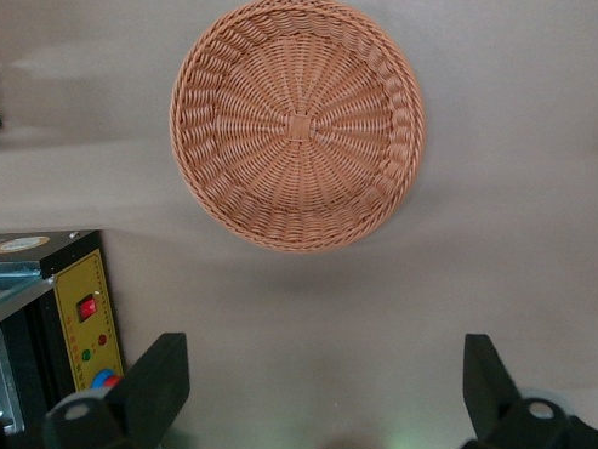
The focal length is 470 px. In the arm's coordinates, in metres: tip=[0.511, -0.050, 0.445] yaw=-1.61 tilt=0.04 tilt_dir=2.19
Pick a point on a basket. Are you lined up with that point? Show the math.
Basket: at (297, 123)
Spot straight below the gripper: (364, 166)
Offset right in the image: about -0.080 m
Offset up in the image: about 0.055 m
Image right, in the arm's axes = (cos(yaw), sin(yaw)) = (cos(-1.61), sin(-1.61)) = (-0.039, -0.999)
Image up, in the arm's axes = (-sin(yaw), cos(yaw)) = (0.999, -0.039)
Move = offset right * image right + offset up * image up = -0.080 * (-0.039, -0.999) + 0.055 * (0.999, -0.039) = (0.058, 0.078) m
New position = tip + move = (0.511, -0.050) + (0.058, 0.078) = (0.569, 0.028) m
Length of the move = sqrt(0.058^2 + 0.078^2) = 0.097 m
Lined up (within 0.02 m)? 0.097 >= 0.02, so no
